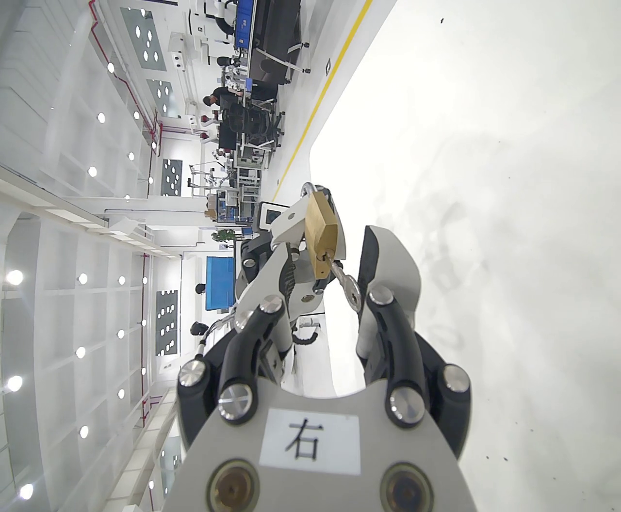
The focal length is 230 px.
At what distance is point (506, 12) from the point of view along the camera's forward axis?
16.9 cm

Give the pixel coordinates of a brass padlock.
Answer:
(320, 232)

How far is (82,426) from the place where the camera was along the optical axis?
3.573 meters

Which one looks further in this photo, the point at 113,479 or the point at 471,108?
the point at 113,479

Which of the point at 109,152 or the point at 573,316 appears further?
the point at 109,152

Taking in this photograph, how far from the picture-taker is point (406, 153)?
0.926ft

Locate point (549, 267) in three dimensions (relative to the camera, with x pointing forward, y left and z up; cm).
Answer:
(15.7, -15.9, -1.6)

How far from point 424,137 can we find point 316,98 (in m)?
2.866

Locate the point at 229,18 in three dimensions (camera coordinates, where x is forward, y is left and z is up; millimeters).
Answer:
(2892, 1205, 3005)

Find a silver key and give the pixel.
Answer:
(348,287)

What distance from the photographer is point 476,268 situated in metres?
0.208

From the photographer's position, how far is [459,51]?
20.9 cm

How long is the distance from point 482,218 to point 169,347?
7317mm

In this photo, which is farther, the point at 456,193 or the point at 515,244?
the point at 456,193

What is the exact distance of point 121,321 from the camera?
16.626 ft

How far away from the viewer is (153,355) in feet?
18.354

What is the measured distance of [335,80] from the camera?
218.7 cm

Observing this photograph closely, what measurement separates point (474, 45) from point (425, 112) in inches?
2.66

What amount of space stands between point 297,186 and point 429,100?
3179 millimetres
